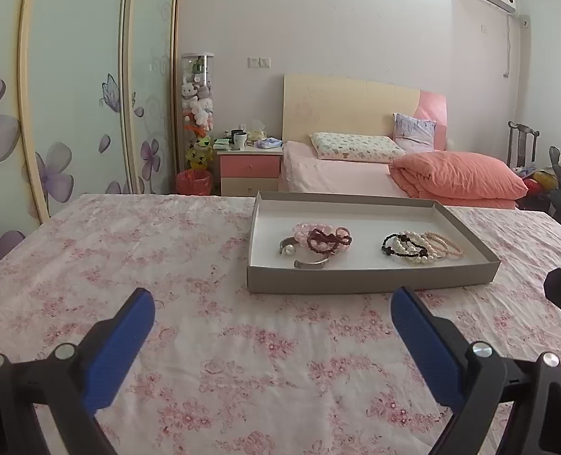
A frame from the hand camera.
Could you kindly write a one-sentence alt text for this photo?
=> A shallow tray holding small accessories sits on a patterned surface in a bedroom, with gripper fingers in the foreground.
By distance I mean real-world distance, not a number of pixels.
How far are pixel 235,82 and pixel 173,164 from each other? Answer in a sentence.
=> Measured point to point, pixel 235,82 and pixel 173,164 are 0.85 meters apart.
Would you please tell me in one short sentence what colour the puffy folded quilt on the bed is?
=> The folded quilt is a coral pink colour.
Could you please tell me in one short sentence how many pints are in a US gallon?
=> There are eight pints in a US gallon.
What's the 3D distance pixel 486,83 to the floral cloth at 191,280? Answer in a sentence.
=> The straight-line distance between pixel 486,83 and the floral cloth at 191,280 is 3.19 meters.
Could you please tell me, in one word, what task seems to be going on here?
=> Sorting
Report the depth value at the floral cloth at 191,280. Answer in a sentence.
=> Looking through the camera, the floral cloth at 191,280 is about 0.31 meters away.
